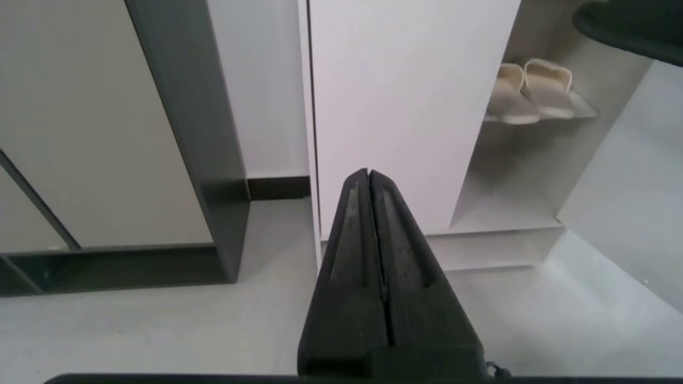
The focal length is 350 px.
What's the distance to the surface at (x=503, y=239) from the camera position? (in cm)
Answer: 78.4 cm
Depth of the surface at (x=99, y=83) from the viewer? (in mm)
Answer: 439 mm
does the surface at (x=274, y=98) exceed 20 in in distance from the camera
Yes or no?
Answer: yes
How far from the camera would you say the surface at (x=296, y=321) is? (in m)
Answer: 0.724 m
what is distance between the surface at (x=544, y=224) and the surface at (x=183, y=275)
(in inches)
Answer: 30.1 in
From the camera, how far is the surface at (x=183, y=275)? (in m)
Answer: 0.754 m
